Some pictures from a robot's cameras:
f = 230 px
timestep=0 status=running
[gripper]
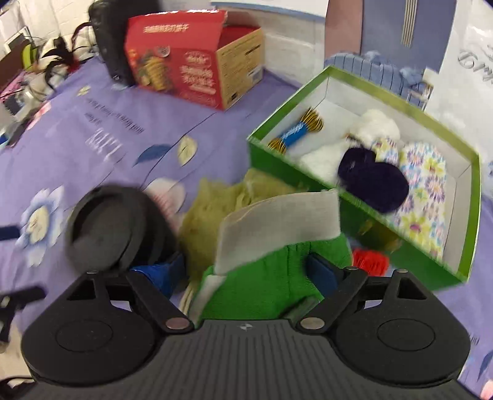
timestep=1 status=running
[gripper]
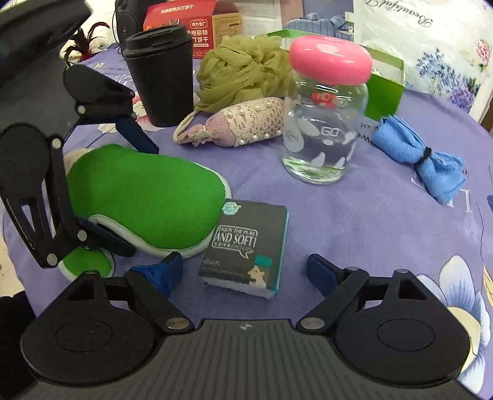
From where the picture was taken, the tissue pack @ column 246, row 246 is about 13.5 centimetres away.
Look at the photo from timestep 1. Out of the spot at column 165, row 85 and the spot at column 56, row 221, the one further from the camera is the spot at column 165, row 85.
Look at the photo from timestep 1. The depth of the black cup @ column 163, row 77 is 21.8 centimetres.
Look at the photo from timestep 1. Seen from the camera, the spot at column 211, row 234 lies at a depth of 16.1 centimetres.
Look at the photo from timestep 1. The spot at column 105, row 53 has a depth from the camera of 61.3 centimetres.
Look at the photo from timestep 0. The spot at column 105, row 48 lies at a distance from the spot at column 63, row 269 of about 46.7 centimetres.
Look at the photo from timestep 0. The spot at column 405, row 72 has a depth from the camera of 23.5 centimetres.
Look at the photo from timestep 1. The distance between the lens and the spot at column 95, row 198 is 14.8 centimetres.
